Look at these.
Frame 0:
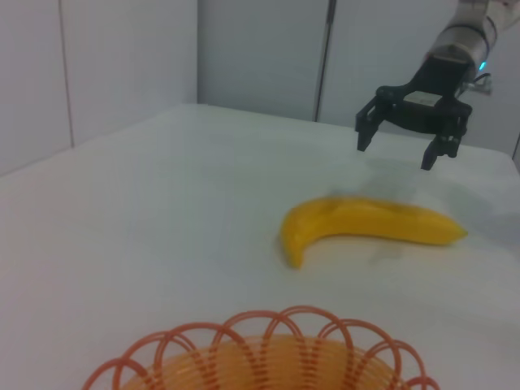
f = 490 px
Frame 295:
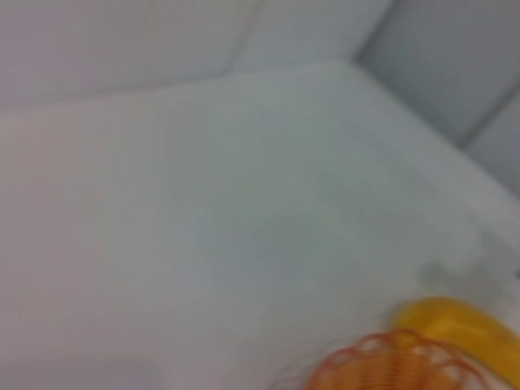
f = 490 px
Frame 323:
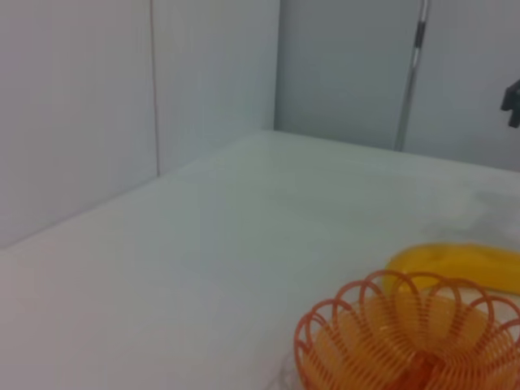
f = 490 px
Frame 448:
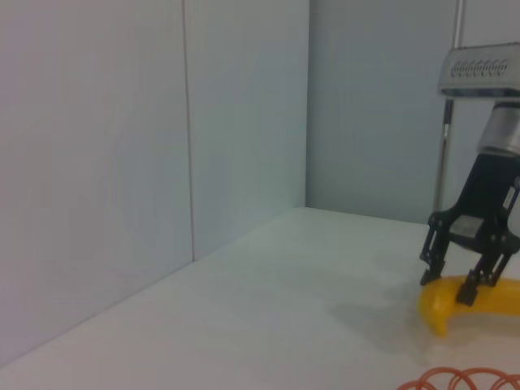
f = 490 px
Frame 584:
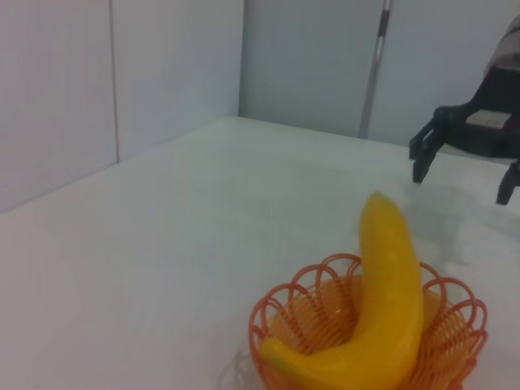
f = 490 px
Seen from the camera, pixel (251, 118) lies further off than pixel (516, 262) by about 17.1 inches.
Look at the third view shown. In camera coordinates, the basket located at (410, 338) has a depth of 13.8 inches.
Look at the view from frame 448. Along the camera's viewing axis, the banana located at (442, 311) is 18.3 inches out.
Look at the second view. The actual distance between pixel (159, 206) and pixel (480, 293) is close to 14.3 inches.
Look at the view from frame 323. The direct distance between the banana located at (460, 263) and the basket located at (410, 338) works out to 5.1 inches.
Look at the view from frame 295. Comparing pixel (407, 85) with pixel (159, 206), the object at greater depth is pixel (407, 85).
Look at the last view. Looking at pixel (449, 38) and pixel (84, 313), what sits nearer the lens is pixel (84, 313).
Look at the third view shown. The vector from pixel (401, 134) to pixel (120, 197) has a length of 20.5 inches.
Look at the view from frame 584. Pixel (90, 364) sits 12.7 inches from the camera.
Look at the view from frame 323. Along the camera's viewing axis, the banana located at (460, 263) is 17.7 inches out.
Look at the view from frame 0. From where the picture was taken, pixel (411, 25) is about 32.7 inches away.
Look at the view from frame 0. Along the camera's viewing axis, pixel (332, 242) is 18.9 inches out.
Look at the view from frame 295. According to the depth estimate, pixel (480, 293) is 21.5 inches from the camera.
